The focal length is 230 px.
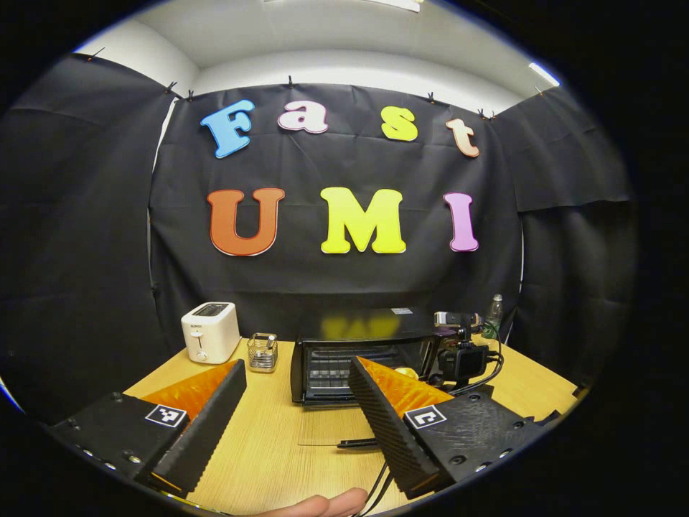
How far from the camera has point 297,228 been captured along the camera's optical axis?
2.918ft

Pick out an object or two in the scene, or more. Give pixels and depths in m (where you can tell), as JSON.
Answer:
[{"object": "door handle", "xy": [357, 444]}, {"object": "oven", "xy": [342, 352]}, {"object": "wooden table", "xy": [270, 445]}, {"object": "bun", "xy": [403, 380], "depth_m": 0.112}, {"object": "small wire holder", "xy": [262, 350]}, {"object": "white toaster", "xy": [210, 331], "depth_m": 0.510}]

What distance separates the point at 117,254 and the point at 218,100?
3.316 feet

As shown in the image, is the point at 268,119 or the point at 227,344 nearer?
the point at 227,344

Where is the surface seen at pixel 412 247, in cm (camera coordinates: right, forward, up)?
(29.4, 95.6, 5.4)

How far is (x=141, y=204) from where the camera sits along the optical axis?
650mm

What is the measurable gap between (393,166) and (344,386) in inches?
38.37

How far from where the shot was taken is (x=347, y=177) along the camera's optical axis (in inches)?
36.60

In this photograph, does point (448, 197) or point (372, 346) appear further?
point (448, 197)

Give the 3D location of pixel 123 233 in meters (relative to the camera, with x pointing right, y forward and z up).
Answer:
(-0.840, 0.566, 0.123)

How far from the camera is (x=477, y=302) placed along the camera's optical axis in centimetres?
101.4

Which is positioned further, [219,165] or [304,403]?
[219,165]

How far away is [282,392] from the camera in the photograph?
1.505 ft

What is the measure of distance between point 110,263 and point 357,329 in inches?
35.26

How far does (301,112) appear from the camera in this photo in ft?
2.911

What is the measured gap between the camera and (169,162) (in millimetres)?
737

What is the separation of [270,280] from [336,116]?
0.938 m

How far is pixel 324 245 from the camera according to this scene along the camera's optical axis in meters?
0.908
